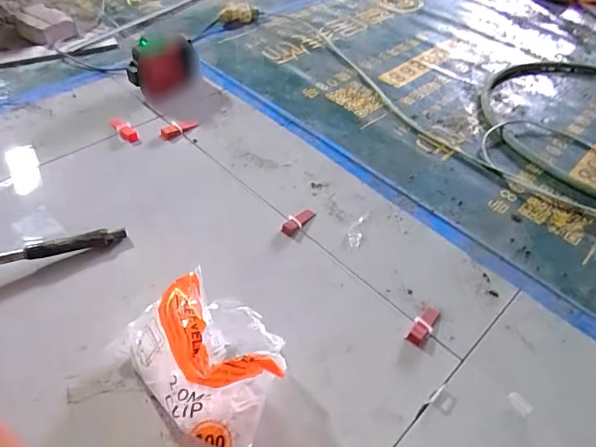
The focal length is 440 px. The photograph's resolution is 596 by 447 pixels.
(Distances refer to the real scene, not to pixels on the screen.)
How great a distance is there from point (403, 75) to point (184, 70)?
554 millimetres

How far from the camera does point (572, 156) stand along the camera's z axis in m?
0.961

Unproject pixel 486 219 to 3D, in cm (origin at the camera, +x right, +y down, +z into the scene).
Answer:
(34.5, -0.6, 81.5)

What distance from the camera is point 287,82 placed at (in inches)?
43.19

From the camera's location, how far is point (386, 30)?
51.63 inches

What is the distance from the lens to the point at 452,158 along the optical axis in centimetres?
93.1

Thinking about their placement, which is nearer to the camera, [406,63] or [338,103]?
[338,103]

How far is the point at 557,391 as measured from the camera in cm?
59.8

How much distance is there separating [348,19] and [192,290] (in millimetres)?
1104

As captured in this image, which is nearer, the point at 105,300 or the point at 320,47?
the point at 105,300

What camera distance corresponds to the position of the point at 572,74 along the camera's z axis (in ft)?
4.010

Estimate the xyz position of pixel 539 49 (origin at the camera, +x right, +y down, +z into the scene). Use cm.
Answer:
(72.1, -52.0, 132.9)

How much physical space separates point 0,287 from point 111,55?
0.647 metres

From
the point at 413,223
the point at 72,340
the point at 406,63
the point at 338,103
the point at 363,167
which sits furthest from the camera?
the point at 406,63

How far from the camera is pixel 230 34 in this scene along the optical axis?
3.914 ft

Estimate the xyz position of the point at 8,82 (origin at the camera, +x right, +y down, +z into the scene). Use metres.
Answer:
(-0.639, -0.310, 0.980)

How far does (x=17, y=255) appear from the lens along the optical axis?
0.653 metres

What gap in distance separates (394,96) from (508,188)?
36.0 centimetres

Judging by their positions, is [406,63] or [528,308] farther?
[406,63]

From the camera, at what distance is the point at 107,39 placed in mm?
1128

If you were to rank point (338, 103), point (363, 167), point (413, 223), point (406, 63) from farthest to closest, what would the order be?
point (406, 63) → point (338, 103) → point (363, 167) → point (413, 223)

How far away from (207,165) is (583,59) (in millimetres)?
1143

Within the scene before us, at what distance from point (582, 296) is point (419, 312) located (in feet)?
0.911
